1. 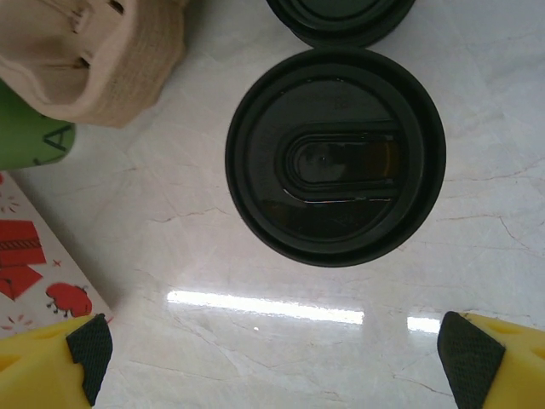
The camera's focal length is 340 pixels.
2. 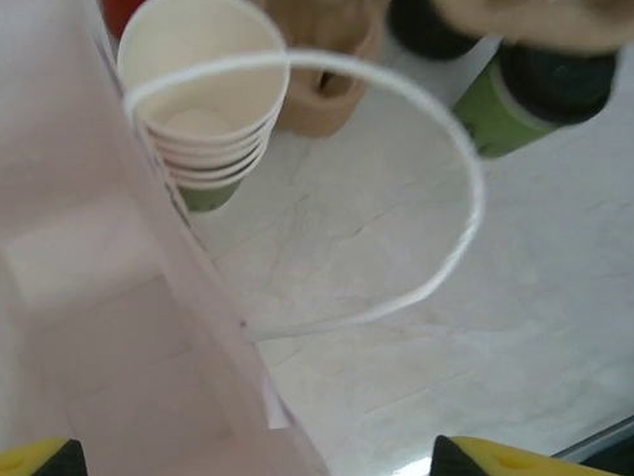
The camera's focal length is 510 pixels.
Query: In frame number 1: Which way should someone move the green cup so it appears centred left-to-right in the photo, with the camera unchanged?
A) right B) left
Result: A)
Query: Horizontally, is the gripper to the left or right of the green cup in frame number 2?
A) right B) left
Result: B)
